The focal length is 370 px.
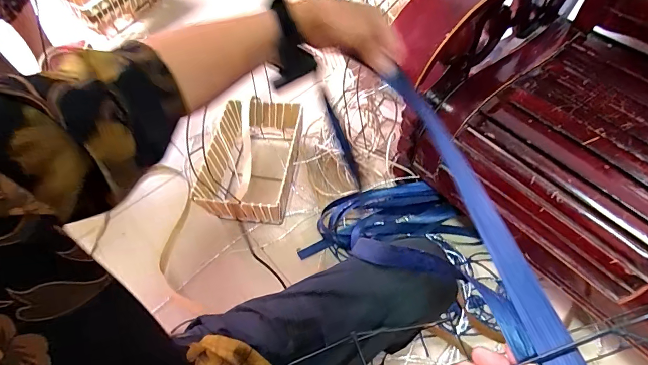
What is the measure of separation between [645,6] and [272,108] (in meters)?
0.912

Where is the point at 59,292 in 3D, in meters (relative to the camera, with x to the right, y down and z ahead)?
(-0.150, 0.062, 0.211)

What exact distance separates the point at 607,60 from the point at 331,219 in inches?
30.94

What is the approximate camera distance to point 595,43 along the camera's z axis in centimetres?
95.2

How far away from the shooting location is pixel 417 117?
0.779 meters

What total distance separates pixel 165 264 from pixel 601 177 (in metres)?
1.048

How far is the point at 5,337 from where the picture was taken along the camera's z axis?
0.180m

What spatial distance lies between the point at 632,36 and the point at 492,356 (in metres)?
0.954

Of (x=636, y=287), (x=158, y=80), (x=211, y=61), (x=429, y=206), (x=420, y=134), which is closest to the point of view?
(x=158, y=80)

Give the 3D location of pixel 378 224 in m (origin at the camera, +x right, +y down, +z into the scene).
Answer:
(0.139, 0.108, 0.957)

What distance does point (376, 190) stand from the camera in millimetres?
946

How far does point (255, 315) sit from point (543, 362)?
314mm

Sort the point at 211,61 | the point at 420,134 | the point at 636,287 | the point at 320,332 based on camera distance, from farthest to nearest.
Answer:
the point at 420,134, the point at 636,287, the point at 320,332, the point at 211,61

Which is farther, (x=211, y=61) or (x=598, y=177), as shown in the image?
(x=598, y=177)

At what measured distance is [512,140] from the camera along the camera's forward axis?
0.741 meters

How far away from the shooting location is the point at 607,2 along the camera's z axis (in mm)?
870

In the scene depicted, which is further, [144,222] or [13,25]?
[13,25]

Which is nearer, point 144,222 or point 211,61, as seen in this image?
point 211,61

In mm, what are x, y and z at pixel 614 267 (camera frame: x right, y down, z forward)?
(509, 149, 652)

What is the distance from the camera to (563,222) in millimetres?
688

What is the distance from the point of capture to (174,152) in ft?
3.525

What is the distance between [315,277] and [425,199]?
53.7 centimetres

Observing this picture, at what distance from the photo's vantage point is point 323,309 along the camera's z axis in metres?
0.441
